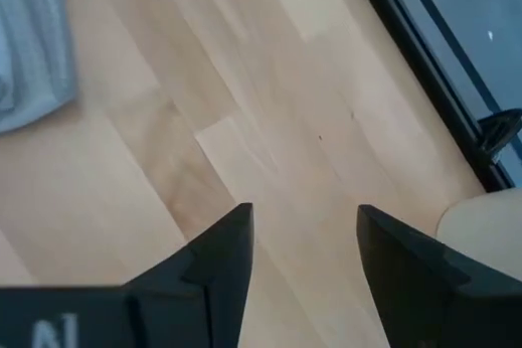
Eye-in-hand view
* **the grey towel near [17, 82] lateral offset from the fingertips:** Left: 19 cm
* **fingertips to the grey towel along approach axis:** 14 cm
